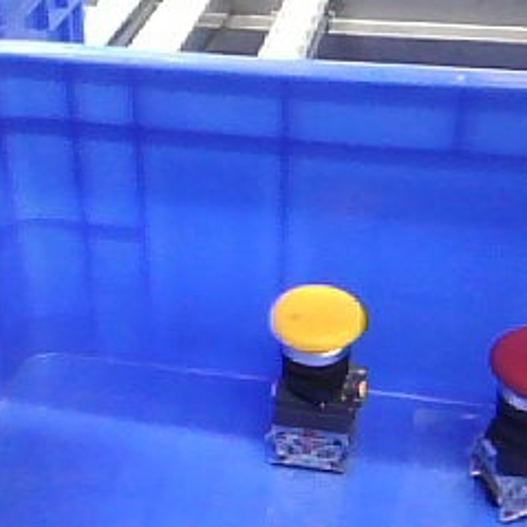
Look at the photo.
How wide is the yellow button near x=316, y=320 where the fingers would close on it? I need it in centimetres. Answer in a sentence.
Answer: For the yellow button near x=316, y=320, the width is 3.6 centimetres.
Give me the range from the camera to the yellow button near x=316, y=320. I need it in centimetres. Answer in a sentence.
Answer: Seen from the camera, the yellow button near x=316, y=320 lies at a depth of 42.0 centimetres.
